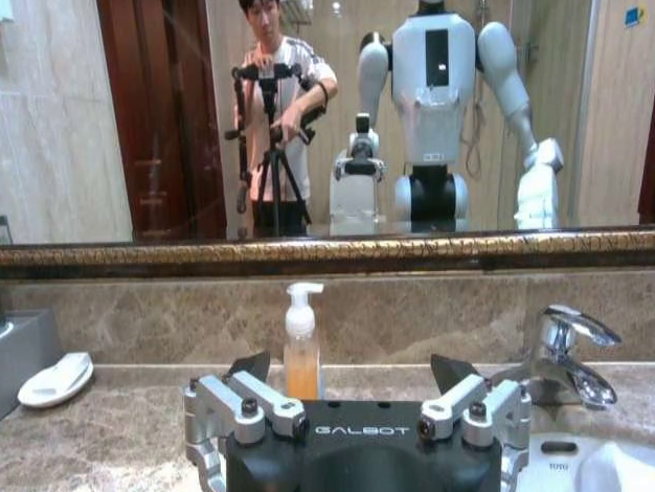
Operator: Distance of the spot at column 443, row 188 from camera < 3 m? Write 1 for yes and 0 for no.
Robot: 1
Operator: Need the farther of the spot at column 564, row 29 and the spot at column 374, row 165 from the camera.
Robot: The spot at column 564, row 29 is more distant.
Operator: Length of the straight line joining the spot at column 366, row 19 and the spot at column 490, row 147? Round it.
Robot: Approximately 1.3 m.
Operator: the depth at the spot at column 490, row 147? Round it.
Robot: Approximately 2.7 m.
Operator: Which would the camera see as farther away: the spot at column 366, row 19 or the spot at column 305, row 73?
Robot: The spot at column 366, row 19, I'd say.
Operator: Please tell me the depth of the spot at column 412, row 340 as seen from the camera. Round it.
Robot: It's about 0.6 m away.
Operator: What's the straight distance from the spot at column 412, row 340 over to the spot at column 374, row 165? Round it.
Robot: The distance is about 0.4 m.
